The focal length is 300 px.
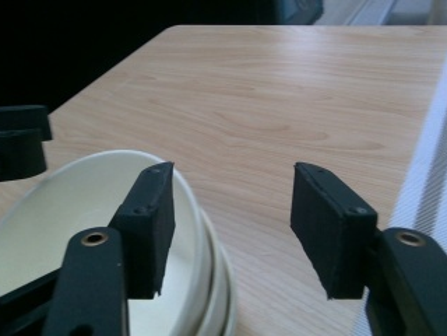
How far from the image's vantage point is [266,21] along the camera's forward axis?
1459 millimetres

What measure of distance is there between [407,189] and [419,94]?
13.2cm

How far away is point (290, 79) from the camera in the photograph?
15.51 inches

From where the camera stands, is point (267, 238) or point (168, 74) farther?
point (168, 74)

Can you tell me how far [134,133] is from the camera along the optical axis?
1.261 ft

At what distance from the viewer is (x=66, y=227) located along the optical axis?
170mm

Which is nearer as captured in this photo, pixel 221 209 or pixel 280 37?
pixel 221 209

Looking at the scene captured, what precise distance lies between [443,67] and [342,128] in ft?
0.470

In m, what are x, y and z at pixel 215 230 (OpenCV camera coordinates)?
(-0.007, 0.052, 0.256)

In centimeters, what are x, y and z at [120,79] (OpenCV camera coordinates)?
(-17.6, -15.2, 51.2)

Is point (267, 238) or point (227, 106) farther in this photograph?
point (227, 106)

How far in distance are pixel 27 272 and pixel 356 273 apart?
16.5 cm

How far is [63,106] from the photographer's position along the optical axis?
489 millimetres

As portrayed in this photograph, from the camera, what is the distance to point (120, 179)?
0.164 meters

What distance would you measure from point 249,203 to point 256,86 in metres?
0.192

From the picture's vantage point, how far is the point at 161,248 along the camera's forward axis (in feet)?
0.263

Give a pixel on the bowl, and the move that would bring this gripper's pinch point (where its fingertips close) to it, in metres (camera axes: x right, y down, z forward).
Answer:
[53,224], offset (-0.100, 0.026, 0.054)

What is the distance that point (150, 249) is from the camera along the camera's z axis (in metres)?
0.073
